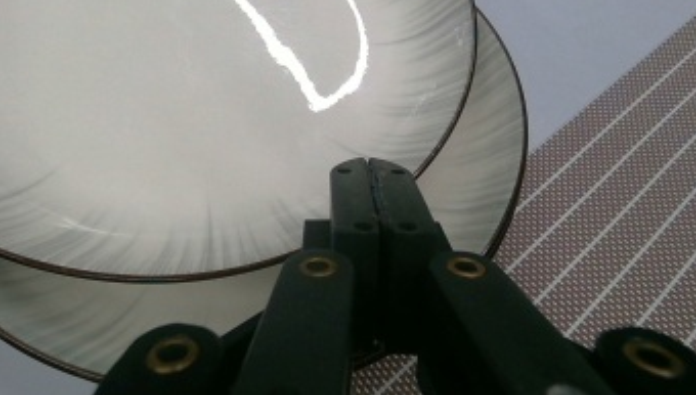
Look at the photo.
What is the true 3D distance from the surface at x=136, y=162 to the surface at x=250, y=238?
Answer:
5.5 cm
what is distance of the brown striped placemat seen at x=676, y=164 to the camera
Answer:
17.5 cm
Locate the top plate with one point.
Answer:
x=175, y=95
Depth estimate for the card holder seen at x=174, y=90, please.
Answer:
This photo doesn't show any card holder.
